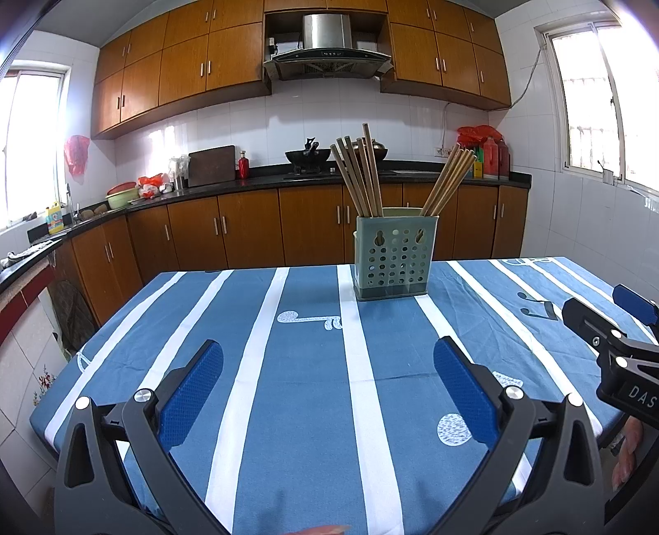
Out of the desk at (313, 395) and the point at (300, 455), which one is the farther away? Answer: I think the desk at (313, 395).
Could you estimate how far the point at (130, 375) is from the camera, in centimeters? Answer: Maybe 24.5 cm.
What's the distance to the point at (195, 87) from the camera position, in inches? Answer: 49.9 in, roughly.
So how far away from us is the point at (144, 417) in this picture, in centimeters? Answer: Its depth is about 5.1 cm.
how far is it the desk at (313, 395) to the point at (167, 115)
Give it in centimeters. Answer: I'd say 234.1 cm.
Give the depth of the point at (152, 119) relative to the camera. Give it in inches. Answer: Maybe 58.1 in.
